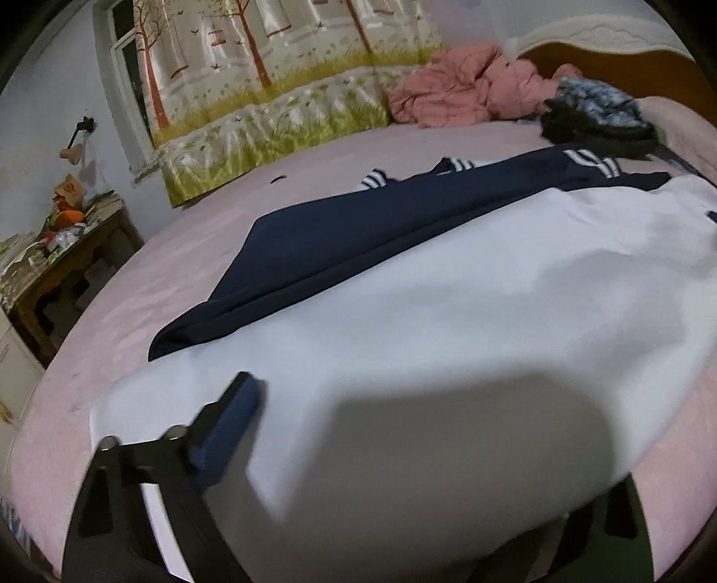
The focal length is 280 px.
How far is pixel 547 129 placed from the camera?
16.80 inches

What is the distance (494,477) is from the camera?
0.06 meters

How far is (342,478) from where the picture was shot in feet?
0.25

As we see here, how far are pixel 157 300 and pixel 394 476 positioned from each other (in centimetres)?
37.1

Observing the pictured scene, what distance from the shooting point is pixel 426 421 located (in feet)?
0.27

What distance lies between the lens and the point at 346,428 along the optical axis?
0.291 feet

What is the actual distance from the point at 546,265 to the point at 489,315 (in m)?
0.05

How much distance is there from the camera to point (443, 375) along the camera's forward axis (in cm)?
9.3

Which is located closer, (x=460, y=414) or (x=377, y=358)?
(x=460, y=414)

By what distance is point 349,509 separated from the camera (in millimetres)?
67

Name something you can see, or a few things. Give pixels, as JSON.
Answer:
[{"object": "cluttered wooden counter", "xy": [67, 265]}, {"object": "navy garment", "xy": [358, 233]}]

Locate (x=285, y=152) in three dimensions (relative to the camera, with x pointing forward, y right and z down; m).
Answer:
(1.126, -0.331, -0.687)

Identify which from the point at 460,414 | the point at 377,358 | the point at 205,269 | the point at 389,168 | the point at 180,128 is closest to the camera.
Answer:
the point at 460,414

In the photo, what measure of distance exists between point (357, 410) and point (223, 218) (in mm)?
589

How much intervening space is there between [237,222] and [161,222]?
1105mm

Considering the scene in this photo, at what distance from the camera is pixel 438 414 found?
0.08m

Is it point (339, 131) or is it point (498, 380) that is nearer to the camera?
point (498, 380)

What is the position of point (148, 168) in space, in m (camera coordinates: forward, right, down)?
(1.013, -1.087, -0.689)
